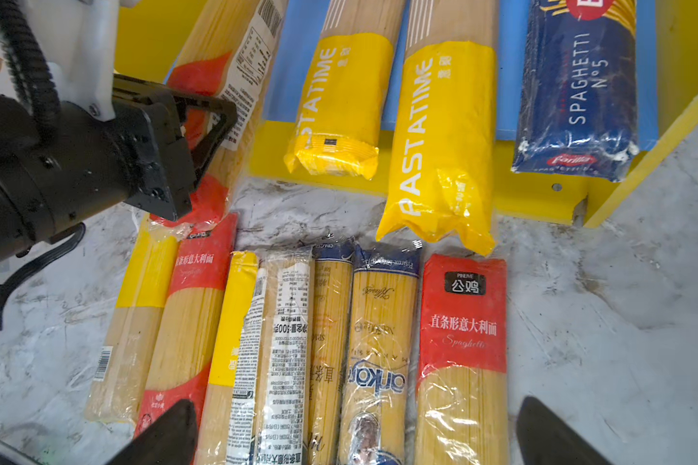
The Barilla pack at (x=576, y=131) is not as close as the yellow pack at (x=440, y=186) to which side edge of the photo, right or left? Left
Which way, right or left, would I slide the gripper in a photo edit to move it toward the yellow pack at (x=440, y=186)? Right
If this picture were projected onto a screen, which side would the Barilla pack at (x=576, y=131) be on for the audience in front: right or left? Right
